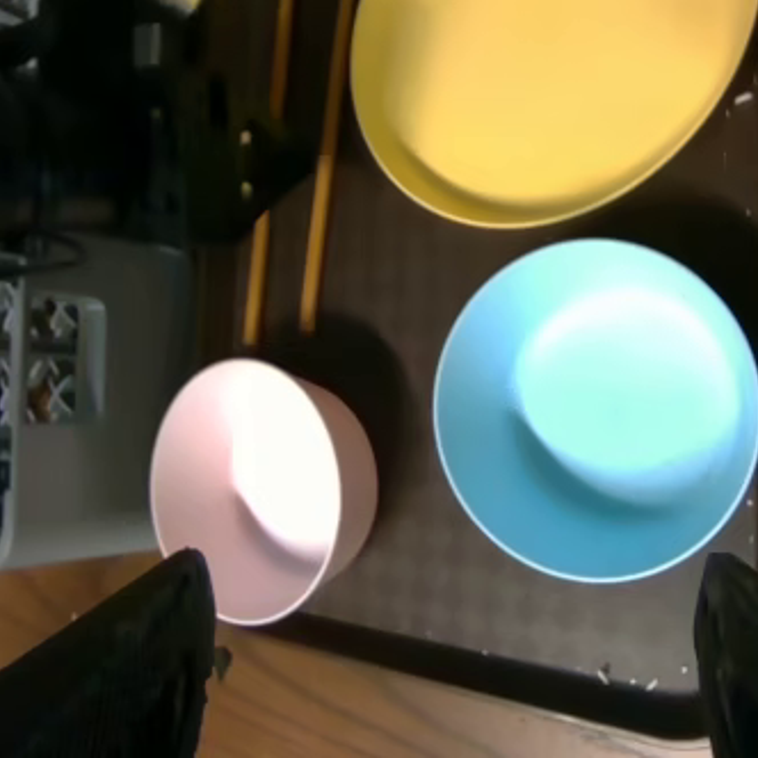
[request] how far ahead of the gripper tips is the yellow plate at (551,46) along its axis
a. 28 centimeters
b. 12 centimeters
c. 18 centimeters
[reply] a. 28 centimeters
[request] In this picture, the yellow plate is left of the gripper or right?
a. right
b. left
[reply] a. right
